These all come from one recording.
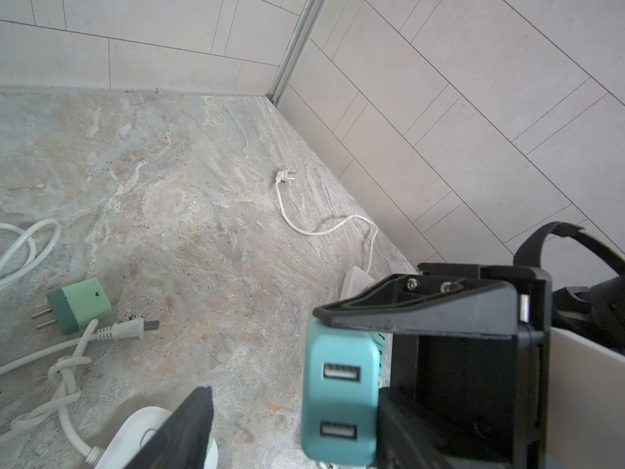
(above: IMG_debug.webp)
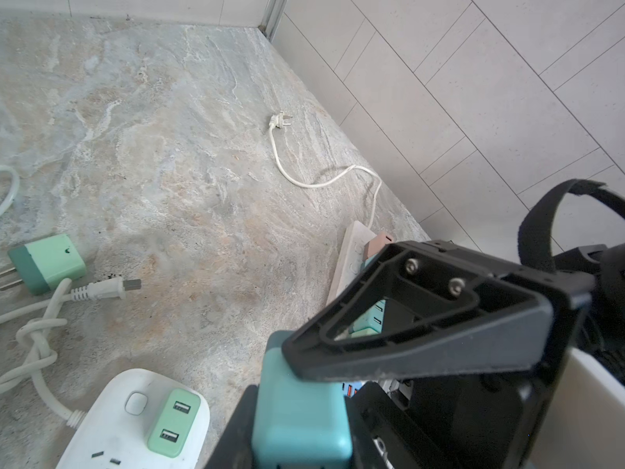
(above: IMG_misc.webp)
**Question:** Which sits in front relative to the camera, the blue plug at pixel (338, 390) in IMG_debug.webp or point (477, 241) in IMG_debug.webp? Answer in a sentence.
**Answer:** I'd say the blue plug at pixel (338, 390) in IMG_debug.webp.

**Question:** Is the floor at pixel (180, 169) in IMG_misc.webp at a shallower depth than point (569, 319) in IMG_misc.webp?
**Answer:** Nope.

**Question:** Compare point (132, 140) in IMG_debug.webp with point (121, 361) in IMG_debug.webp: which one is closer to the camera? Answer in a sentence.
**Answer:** Point (121, 361) in IMG_debug.webp is closer.

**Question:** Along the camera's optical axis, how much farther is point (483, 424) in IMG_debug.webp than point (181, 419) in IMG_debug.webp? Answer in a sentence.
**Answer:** Point (483, 424) in IMG_debug.webp is farther by 5.3 cm.

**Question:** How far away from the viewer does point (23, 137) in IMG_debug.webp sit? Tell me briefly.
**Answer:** Roughly 33.7 cm from the viewpoint.

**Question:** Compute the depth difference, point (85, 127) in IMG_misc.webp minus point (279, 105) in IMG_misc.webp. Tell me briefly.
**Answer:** -26.1 cm.

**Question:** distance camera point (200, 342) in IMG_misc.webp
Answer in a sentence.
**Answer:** I'd estimate 28.5 cm.

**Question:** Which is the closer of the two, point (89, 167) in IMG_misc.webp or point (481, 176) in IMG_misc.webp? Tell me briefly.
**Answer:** Should be point (89, 167) in IMG_misc.webp.

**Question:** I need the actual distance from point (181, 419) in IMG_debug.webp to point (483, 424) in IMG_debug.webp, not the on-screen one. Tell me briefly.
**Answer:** Straight line: 12.9 cm.

